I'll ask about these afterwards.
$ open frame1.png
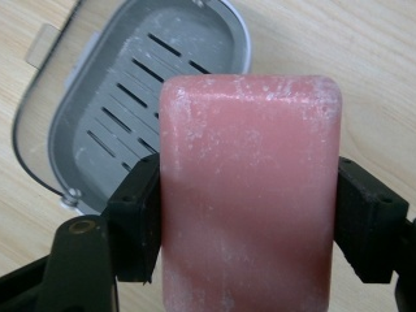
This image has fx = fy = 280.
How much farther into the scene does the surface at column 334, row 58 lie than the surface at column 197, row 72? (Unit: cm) 2.4
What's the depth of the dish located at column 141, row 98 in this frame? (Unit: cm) 15.8
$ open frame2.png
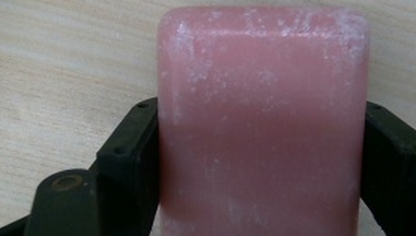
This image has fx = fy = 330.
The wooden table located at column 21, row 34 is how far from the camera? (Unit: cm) 11.1
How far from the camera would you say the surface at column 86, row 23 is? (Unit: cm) 10.8
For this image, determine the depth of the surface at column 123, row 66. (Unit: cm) 11.0
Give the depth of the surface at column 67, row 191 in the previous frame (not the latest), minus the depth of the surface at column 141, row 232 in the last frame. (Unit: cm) 7.5
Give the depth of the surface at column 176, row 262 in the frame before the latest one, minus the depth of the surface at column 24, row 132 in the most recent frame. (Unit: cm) -3.4
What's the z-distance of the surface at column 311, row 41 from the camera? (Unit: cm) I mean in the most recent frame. 6.9
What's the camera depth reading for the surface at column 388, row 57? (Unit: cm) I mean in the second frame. 10.0
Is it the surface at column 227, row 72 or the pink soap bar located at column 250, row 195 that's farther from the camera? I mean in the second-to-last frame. surface at column 227, row 72
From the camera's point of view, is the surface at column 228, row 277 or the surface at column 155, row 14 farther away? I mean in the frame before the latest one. surface at column 155, row 14
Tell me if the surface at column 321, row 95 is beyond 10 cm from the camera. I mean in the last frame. Nope.
